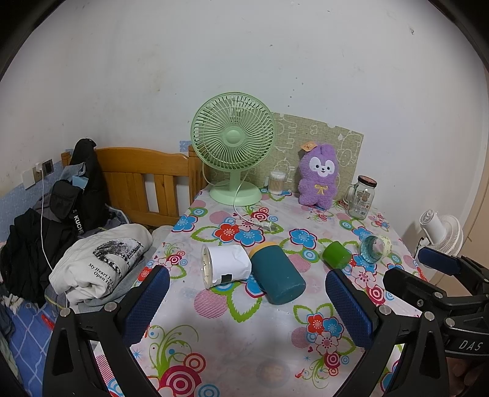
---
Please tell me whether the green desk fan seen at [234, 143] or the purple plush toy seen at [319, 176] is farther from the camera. purple plush toy
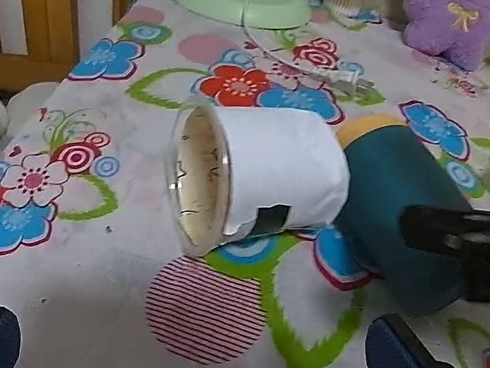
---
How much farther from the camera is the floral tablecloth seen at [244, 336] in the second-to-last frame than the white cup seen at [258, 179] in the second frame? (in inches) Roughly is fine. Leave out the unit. 2
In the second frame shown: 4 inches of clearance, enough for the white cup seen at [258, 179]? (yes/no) yes
